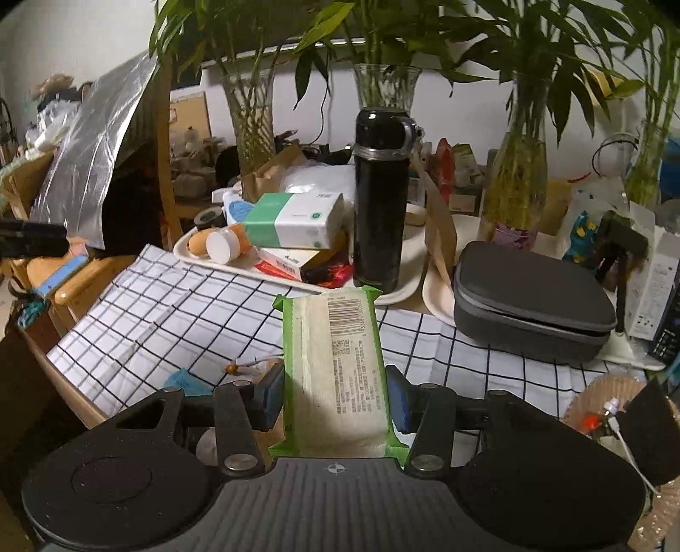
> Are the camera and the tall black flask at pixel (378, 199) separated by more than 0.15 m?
yes
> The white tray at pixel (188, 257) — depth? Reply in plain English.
I'd say 0.512 m.
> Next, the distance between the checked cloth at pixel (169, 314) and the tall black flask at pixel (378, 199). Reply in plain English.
Roughly 0.328 m in a straight line.
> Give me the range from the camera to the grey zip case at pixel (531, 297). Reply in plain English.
Maybe 0.302 m.
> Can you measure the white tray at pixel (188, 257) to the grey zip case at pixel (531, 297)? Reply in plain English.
approx 0.519 m
